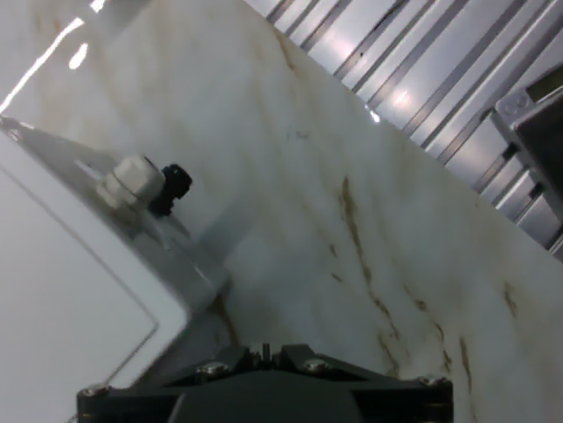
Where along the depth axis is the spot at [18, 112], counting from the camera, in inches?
around 18.6 inches

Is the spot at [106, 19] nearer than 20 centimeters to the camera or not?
no

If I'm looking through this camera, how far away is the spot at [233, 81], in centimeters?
around 46.8 centimeters

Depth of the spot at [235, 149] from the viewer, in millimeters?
around 469 millimeters

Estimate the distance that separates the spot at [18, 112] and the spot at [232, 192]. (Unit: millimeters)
around 205 millimeters

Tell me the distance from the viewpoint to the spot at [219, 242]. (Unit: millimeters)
around 470 millimeters

